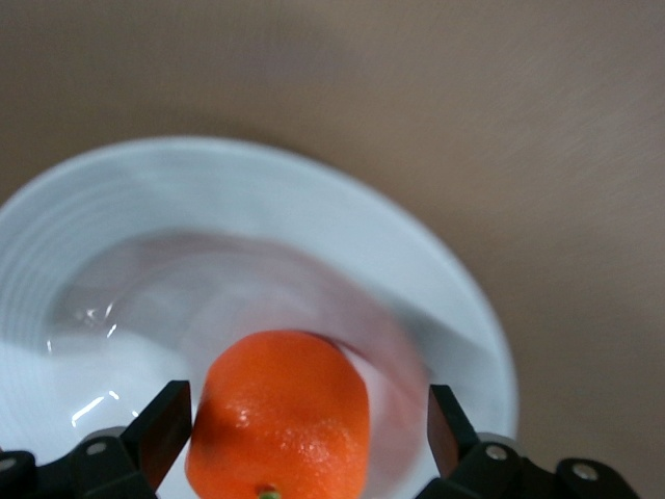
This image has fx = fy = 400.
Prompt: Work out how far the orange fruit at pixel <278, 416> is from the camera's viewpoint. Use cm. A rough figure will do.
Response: about 13 centimeters

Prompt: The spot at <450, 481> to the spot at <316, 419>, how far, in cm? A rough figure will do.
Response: about 5 centimeters

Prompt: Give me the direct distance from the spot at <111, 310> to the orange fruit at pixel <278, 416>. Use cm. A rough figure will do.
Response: about 10 centimeters

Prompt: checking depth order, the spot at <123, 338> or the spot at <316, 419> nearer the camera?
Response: the spot at <316, 419>

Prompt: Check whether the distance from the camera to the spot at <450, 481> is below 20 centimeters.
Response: yes

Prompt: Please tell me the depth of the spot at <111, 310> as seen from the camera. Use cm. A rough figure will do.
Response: about 18 centimeters

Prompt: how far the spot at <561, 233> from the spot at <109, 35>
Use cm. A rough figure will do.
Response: about 17 centimeters

